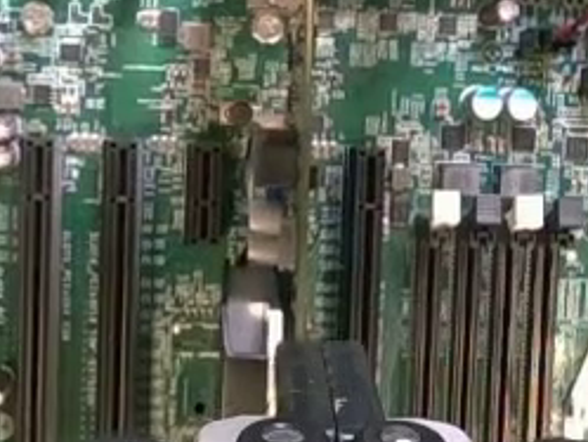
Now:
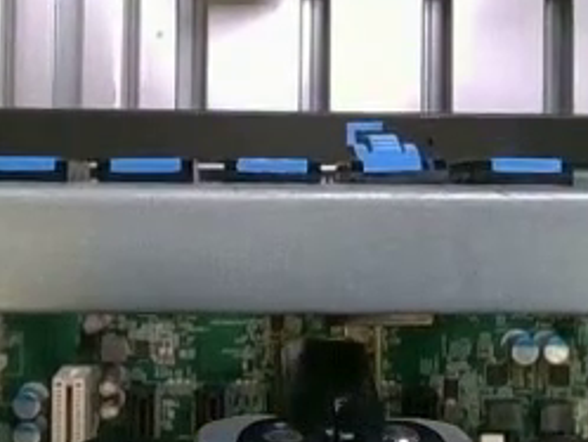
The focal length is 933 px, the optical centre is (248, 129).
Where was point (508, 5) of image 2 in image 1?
out of view
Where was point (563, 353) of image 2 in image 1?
[529, 108]
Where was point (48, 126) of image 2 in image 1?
out of view
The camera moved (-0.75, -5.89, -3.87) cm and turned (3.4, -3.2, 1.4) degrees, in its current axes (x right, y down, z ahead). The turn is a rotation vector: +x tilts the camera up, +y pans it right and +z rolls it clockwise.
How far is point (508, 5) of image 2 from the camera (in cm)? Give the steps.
Same point in image 1: out of view, so can't triangulate
Depth ≈ 30.1 cm
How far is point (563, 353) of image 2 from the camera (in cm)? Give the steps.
Same point in image 1: (529, 108)
Lens distortion: small
With the camera's turn undone = (529, 108) rotated by (-3.4, 3.2, -1.4) degrees = (587, 156)
Shift in y = 156 - 353 = -197 px
Pixels from centre = 156 - 129 = 27 px
Depth = (focal length * move down - pixels from centre * move ahead) / shift = (933 * (-5.89) - 27 * (-3.87)) / (-197) = (-5495.37 - (-104.49)) / (-197) = -5390.88 / (-197) = 27.4 cm
